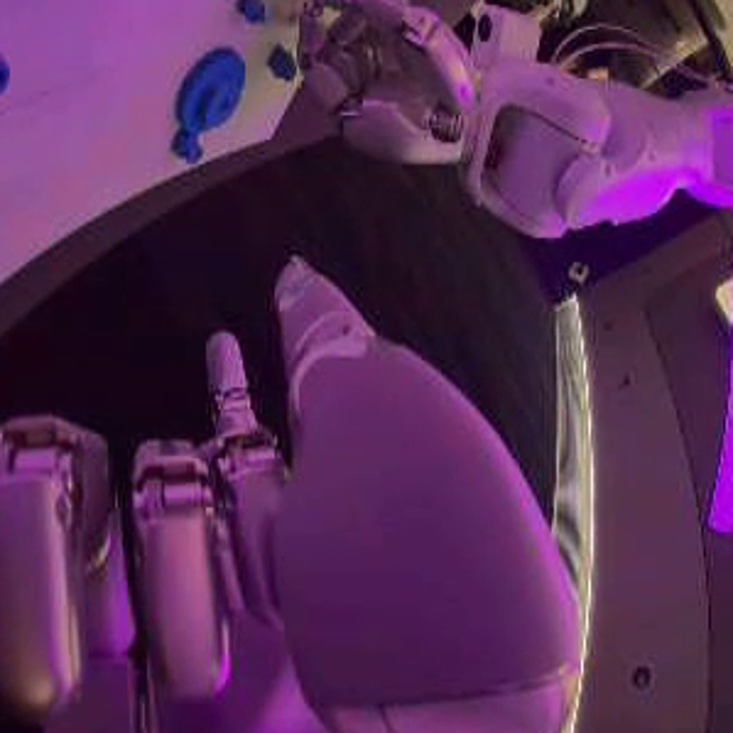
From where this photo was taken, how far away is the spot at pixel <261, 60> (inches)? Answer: 9.0 inches
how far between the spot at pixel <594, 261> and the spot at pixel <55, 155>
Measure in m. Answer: 3.360 meters
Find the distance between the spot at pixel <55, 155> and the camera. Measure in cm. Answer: 11.9 centimeters
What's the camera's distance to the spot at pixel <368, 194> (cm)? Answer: 119.4 centimeters
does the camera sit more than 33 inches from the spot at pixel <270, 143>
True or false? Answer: false
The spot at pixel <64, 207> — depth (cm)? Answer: 15.2 centimeters
